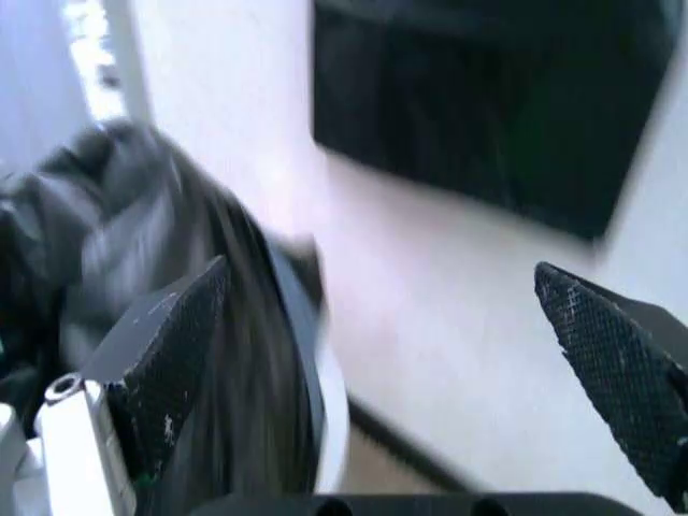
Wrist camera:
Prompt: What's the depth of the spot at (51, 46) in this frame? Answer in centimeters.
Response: 98.1 cm

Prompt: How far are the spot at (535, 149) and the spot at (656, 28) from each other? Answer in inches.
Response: 3.5 in

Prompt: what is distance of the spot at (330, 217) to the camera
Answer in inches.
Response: 19.9 in

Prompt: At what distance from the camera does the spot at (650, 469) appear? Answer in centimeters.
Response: 7.7 cm

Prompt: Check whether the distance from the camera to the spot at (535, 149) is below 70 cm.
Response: Yes

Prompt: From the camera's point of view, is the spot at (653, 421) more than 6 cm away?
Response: Yes

